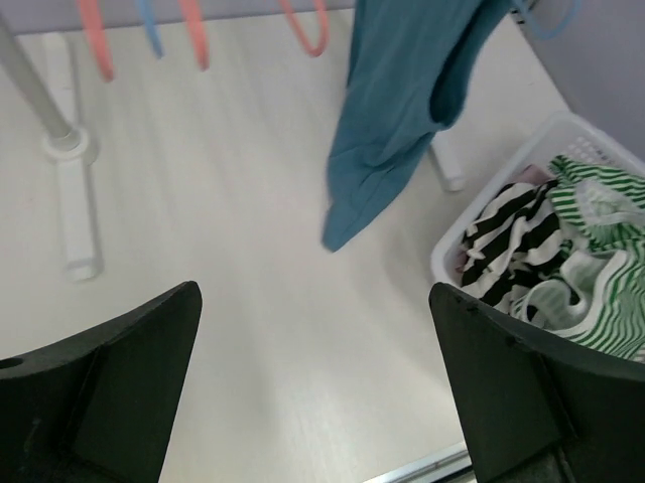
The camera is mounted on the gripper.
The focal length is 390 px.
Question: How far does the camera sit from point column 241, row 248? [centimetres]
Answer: 49.9 centimetres or so.

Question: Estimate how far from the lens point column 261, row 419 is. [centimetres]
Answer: Its depth is about 42.9 centimetres.

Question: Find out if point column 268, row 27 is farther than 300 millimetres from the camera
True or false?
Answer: True.

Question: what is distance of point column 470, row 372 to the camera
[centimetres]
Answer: I'd estimate 11.6 centimetres.

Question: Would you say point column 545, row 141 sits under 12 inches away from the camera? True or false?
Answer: False.

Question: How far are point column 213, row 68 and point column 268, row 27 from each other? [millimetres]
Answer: I'd say 132 millimetres.

